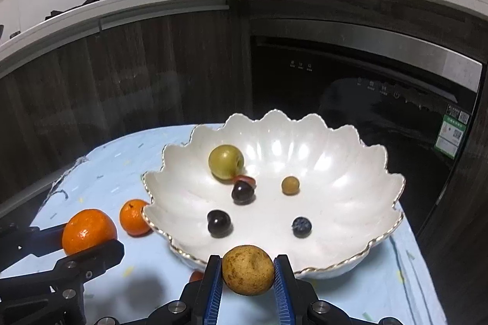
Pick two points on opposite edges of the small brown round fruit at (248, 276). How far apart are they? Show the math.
True size ≈ 2.5 cm
Edges: (248, 244), (248, 296)
Size in pixels = 296 − 244 = 52 px
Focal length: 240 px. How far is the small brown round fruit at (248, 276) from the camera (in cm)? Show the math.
Distance from the camera = focal length × true size / size in pixels = 240 × 2.5 / 52 = 11.5 cm
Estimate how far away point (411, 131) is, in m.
0.344
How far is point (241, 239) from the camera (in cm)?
25.3
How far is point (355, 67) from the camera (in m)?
0.381
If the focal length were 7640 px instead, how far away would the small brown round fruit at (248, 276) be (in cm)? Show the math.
Distance from the camera = focal length × true size / size in pixels = 7640 × 2.5 / 52 = 367.3 cm
